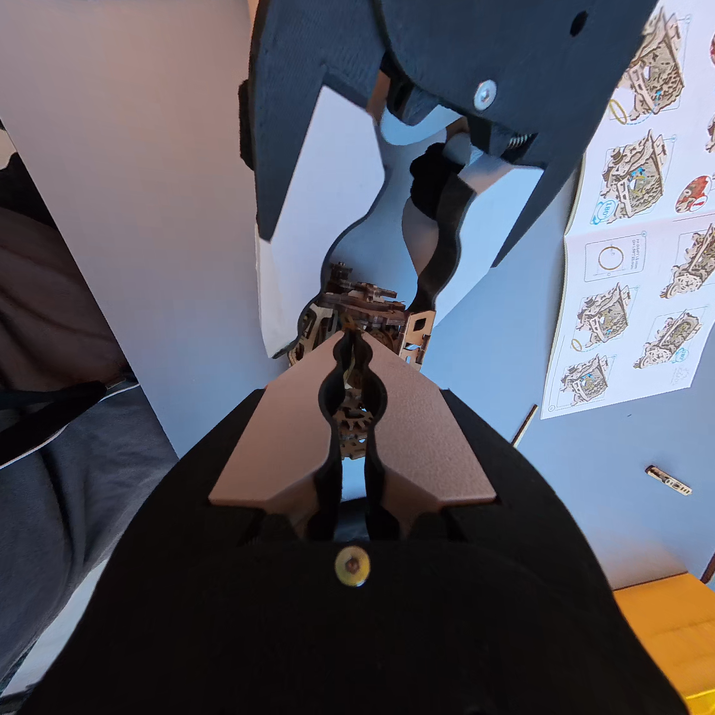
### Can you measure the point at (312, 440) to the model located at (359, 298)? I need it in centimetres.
Looks like 8.5 cm.

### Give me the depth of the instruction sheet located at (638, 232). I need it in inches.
The camera is 8.2 in from the instruction sheet located at (638, 232).

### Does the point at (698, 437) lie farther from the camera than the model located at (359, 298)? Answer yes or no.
yes

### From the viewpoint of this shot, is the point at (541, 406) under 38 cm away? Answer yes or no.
yes

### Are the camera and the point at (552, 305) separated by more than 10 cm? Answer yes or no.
yes

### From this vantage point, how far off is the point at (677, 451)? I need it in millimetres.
Around 309 mm.

